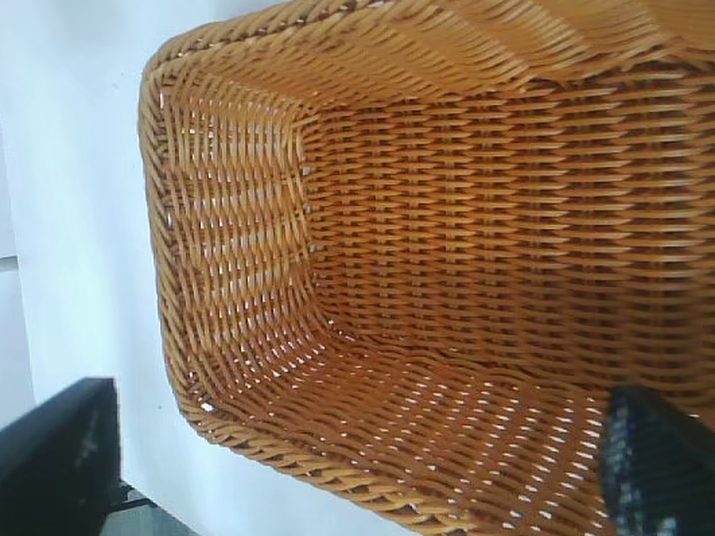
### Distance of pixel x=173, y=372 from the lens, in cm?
It's 34.3 centimeters away.

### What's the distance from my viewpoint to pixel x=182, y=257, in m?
0.339 meters from the camera.

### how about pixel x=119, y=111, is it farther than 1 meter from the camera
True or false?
false

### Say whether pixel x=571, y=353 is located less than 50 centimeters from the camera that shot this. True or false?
true

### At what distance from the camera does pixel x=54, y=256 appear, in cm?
61.5 centimeters.

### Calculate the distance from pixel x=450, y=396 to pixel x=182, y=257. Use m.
roughly 0.145 meters

